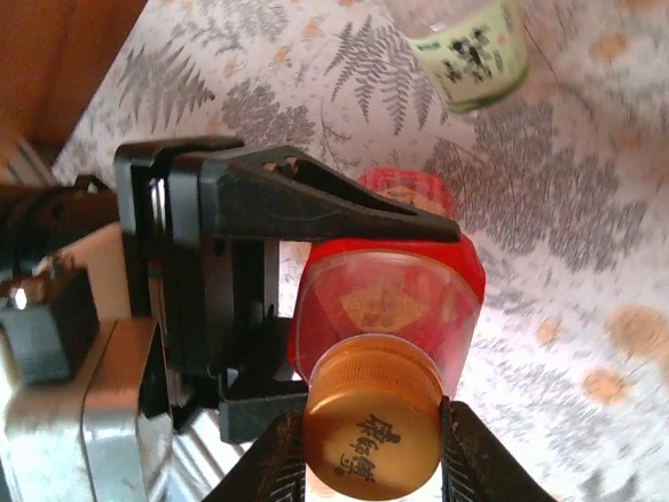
Query: Which way does the pale green label near x=467, y=52 travel if it's shoved inward, toward the photo's middle, left or right?
A. left B. right
Result: A. left
Query: A laser rangefinder at the camera fires one pulse that strikes both the orange cap near x=372, y=430 and the pale green label near x=467, y=52. Does the reflection off the orange cap near x=372, y=430 come back later?
A. yes B. no
Result: B. no
Query: Someone says the orange cap near x=372, y=430 is nearer to the camera than the pale green label near x=467, y=52. Are they right?
A. no B. yes
Result: B. yes
Query: Which of the pale green label near x=467, y=52 or the orange cap near x=372, y=430 survives longer if the picture is cropped upward from its bottom?
A. the orange cap B. the pale green label
Result: B. the pale green label
